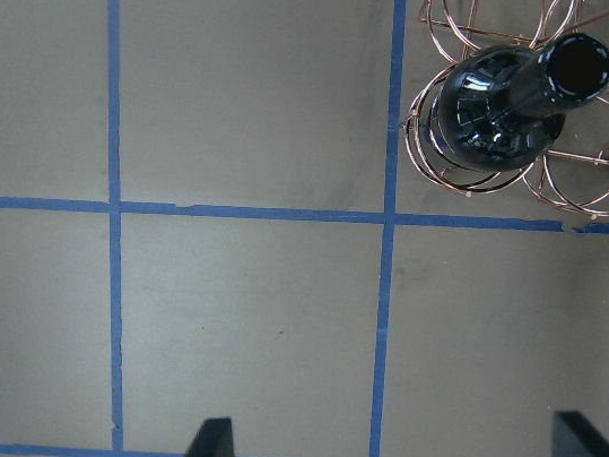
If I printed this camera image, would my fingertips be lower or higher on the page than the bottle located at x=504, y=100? lower
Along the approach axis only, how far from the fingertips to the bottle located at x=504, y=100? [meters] 0.109 meters
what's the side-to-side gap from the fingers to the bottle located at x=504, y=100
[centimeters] 6.4 centimeters to the right
